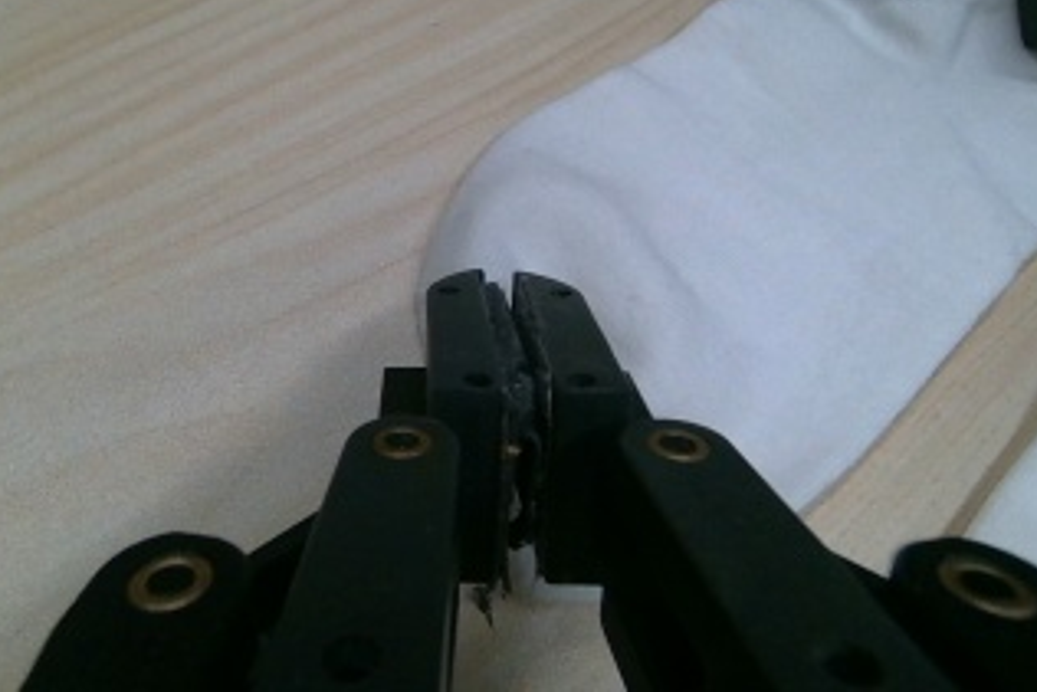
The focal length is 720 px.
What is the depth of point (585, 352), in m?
0.079
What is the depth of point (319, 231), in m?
0.124
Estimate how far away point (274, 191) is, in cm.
12.7
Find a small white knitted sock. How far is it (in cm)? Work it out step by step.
Location: (795, 191)
Opposite edges: (697, 20), (977, 316)
Span in pixels = sqrt((977 - 697)^2 + (316 - 20)^2) = 407 px
Physical span ≈ 8.3 cm
Depth = focal length * physical span / span in pixels = 720 * 8.3 / 407 = 14.7 cm
